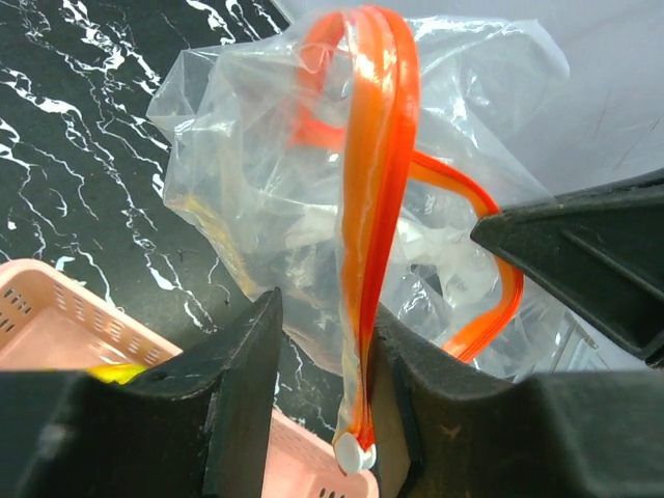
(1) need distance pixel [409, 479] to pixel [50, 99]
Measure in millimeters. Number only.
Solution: 438
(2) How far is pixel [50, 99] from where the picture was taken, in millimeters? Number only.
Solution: 368
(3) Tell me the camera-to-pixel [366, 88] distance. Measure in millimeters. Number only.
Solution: 89
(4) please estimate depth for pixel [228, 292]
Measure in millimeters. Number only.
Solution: 381
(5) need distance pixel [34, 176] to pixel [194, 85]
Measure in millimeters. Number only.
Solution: 182
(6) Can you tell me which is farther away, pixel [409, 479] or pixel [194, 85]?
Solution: pixel [194, 85]
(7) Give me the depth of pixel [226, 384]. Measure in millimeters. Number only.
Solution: 73
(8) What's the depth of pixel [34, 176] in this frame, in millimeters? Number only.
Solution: 340
